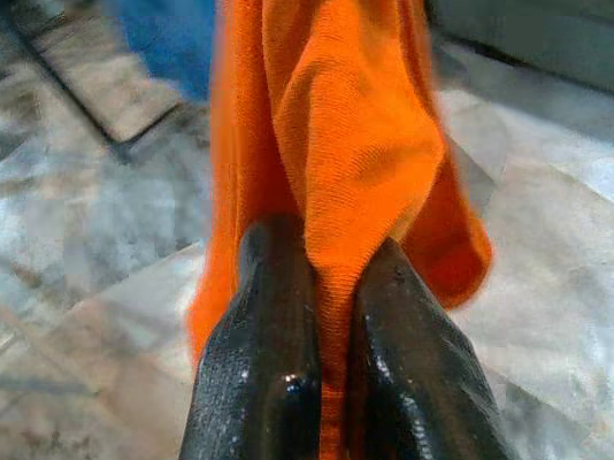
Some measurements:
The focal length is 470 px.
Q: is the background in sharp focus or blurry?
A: the background is pretty blurry.
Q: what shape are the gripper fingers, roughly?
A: long and tapered
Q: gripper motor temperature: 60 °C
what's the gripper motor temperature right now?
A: the gripper motor is at 60 °c.
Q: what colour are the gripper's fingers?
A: the gripper's fingers are black.
Q: Would you say the spot at pixel (269, 39) lies more than 4 cm from where the camera is? Return a boolean.
A: True
Q: How far is the orange cloth located at (321, 116) from me, looking through this camera?
A: 7.4 cm.
Q: whether the spot at pixel (335, 391) is farther from the viewer than the spot at pixel (507, 6)
Return a boolean.
A: False
